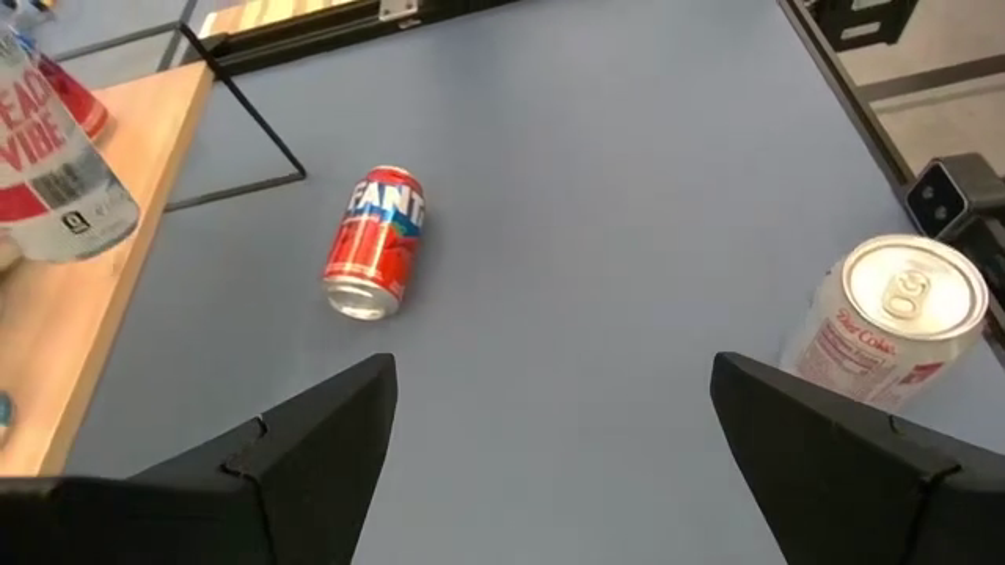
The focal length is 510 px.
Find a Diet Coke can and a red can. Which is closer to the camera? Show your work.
Diet Coke can: at (895, 320), depth ≈ 21.7 cm
Red can: at (368, 269), depth ≈ 38.1 cm
Comparison: 21.7 < 38.1
Closer: Diet Coke can
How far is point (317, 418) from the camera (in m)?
0.074
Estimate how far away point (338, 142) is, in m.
0.545
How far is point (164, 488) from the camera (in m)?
0.045
